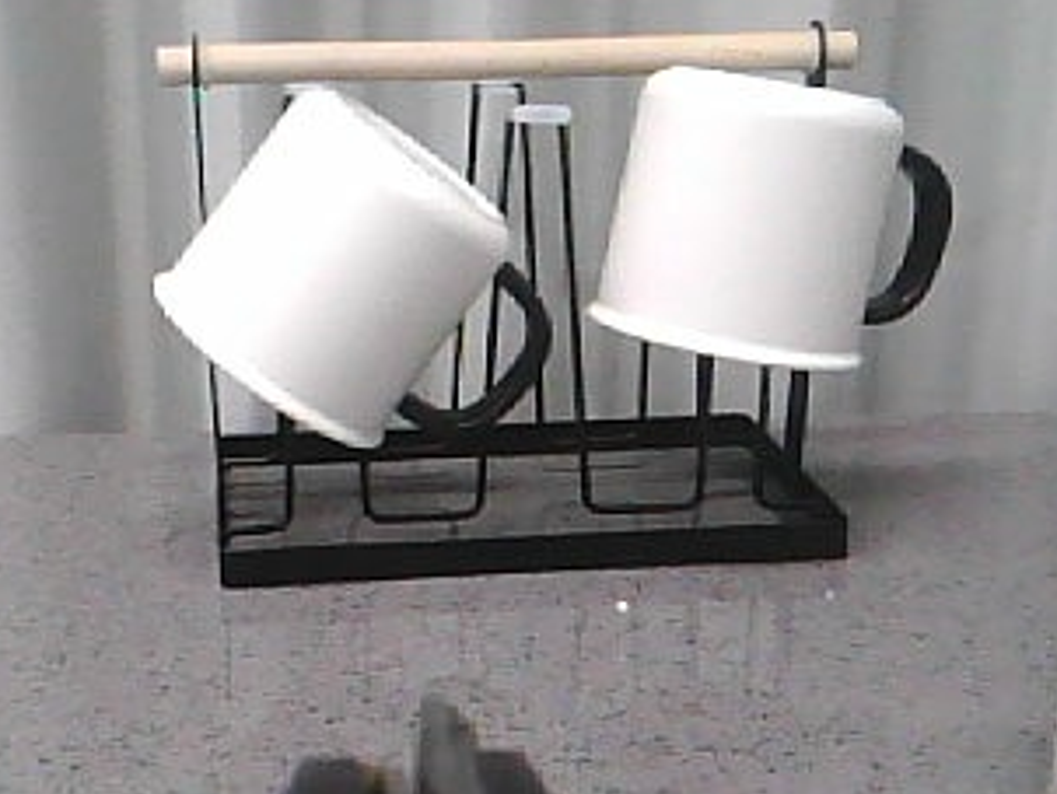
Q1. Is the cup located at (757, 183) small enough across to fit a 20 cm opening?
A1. Yes

